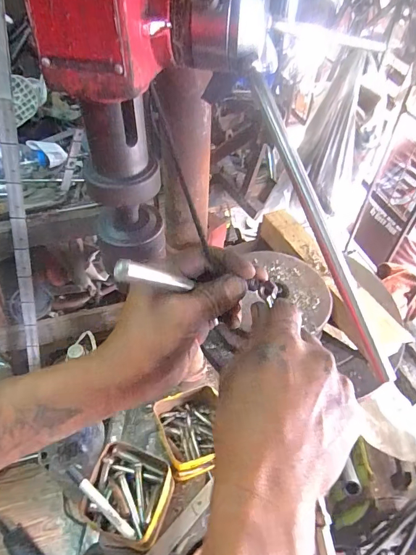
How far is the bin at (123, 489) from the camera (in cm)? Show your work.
Edge pixels: (145, 450), (110, 546)
Actual size ≈ 16.6 cm
Apparent size = sqrt((145 - 110)^2 + (546 - 450)^2) = 102 px
Focal length ≈ 400 px
Distance = focal length * actual size / apparent size = 400 * 16.6 / 102 = 65.1 cm
